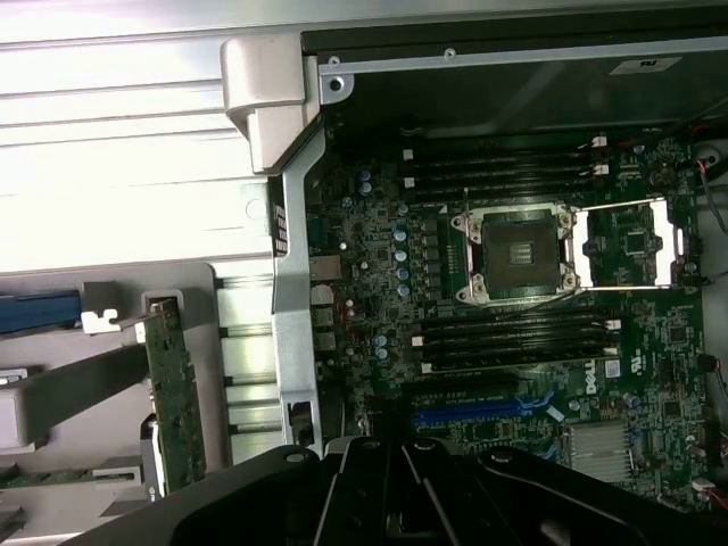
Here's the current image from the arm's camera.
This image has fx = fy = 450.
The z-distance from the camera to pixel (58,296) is 293 mm.
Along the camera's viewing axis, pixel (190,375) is 330 mm out.
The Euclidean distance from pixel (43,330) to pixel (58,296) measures 23 mm.
